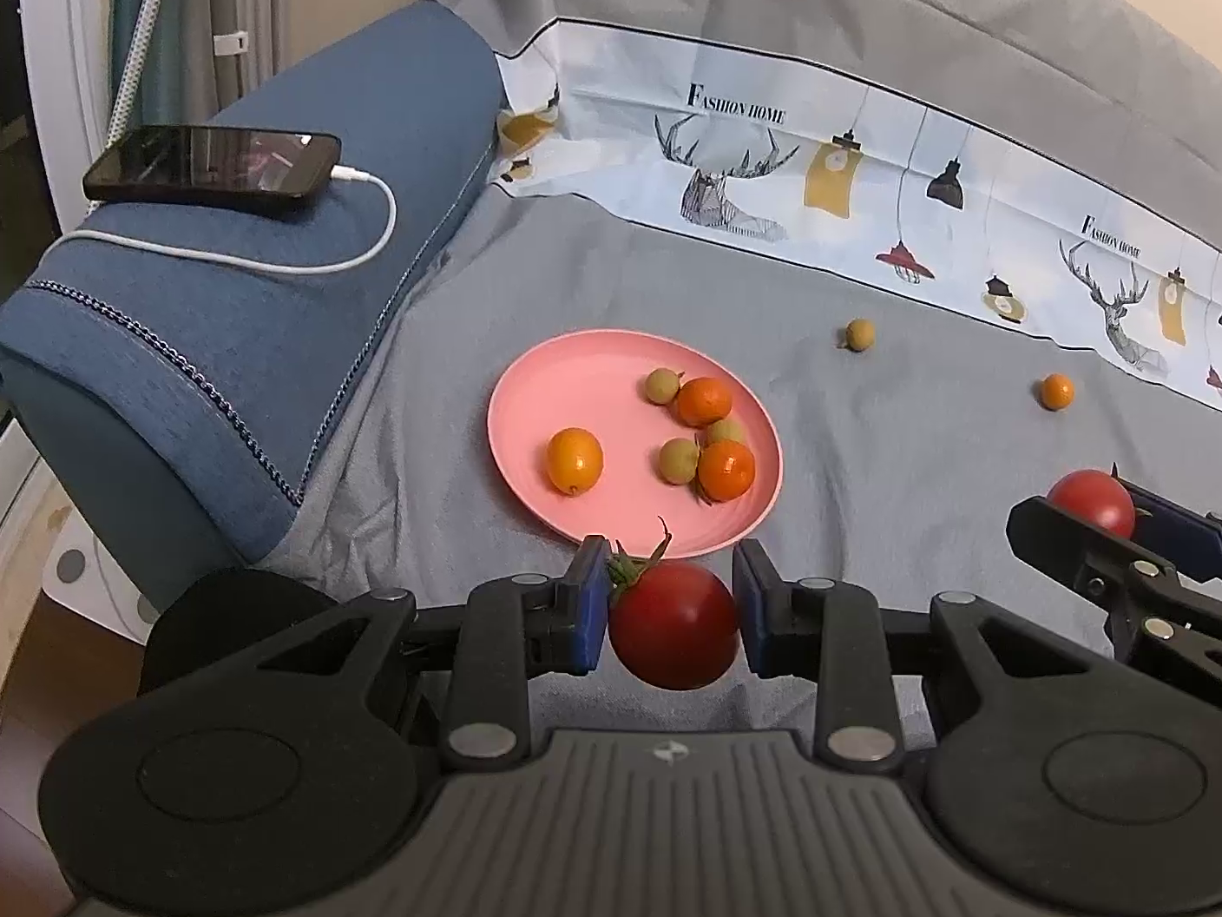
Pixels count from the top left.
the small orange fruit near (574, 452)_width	1.3in
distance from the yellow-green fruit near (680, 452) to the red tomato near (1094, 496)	11.1in
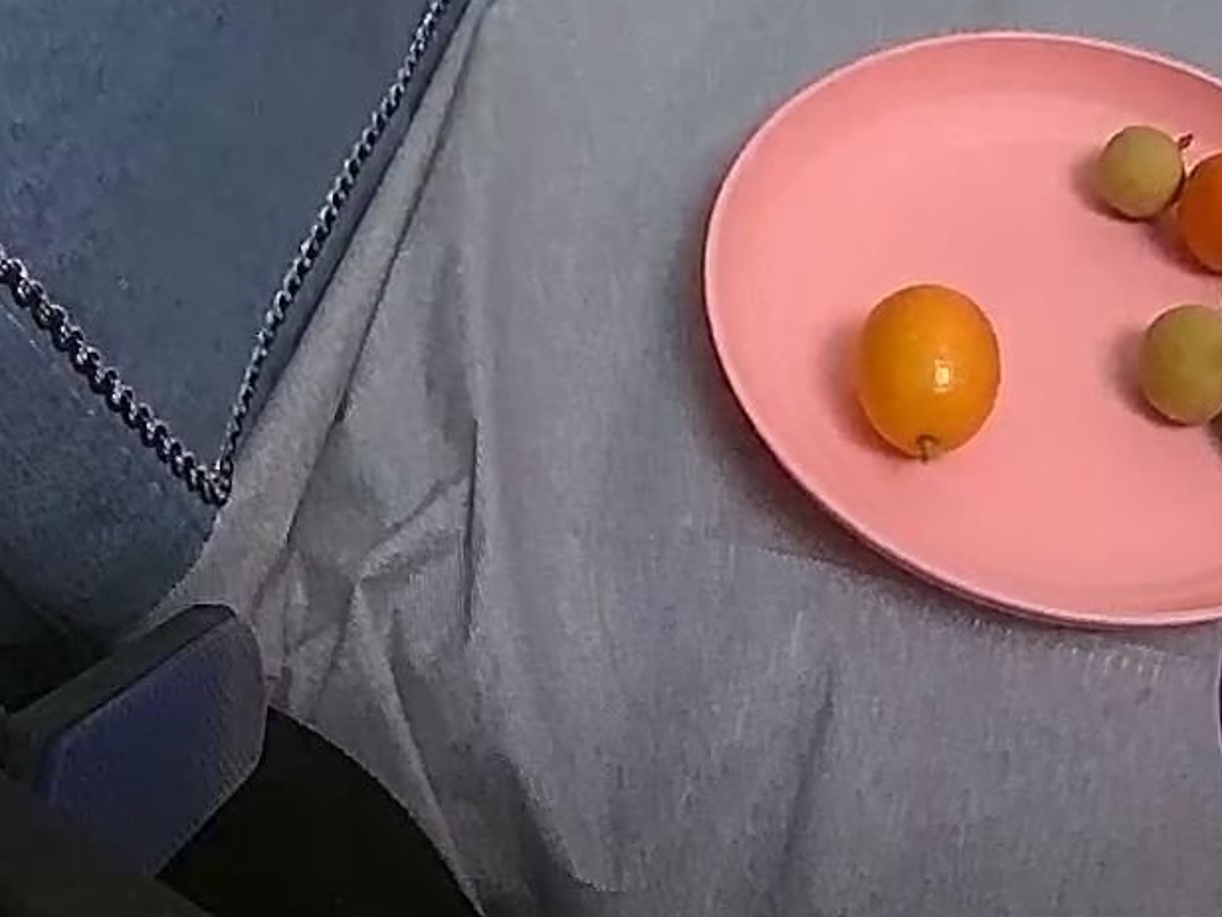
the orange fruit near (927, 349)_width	1.3in
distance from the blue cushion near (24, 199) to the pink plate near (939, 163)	10.1in
